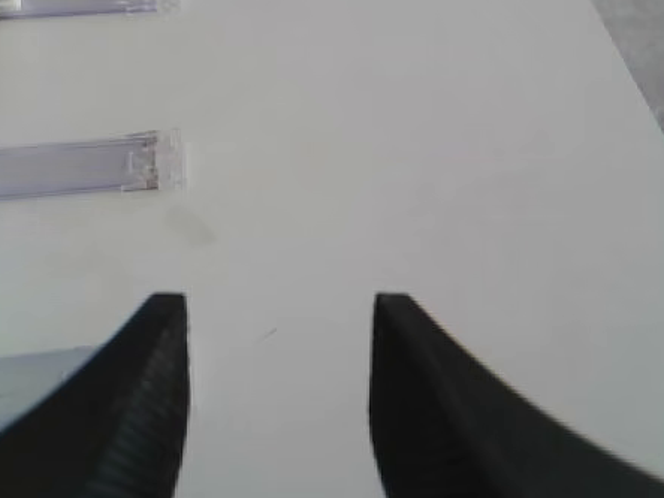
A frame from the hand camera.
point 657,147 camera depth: 40.3 cm
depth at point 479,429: 8.0 cm
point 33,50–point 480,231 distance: 26.6 cm
